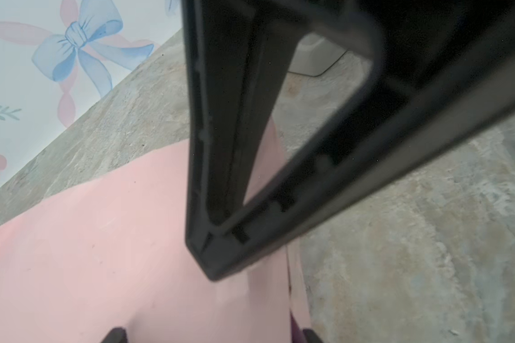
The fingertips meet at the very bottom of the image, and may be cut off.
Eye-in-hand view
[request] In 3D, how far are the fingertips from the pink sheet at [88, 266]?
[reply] Around 6.0 centimeters.
